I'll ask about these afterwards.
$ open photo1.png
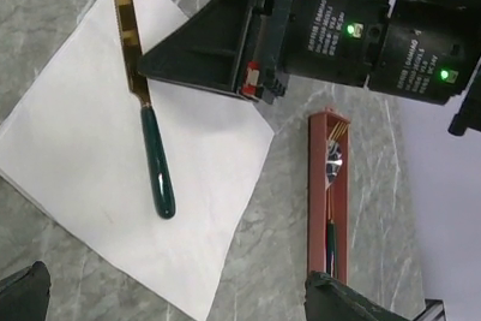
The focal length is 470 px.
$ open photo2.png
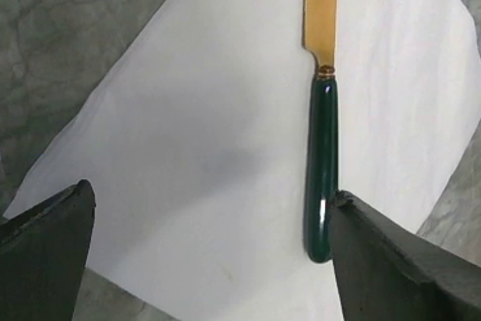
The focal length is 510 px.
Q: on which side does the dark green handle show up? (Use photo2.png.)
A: Right
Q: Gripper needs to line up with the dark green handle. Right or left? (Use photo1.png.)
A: Left
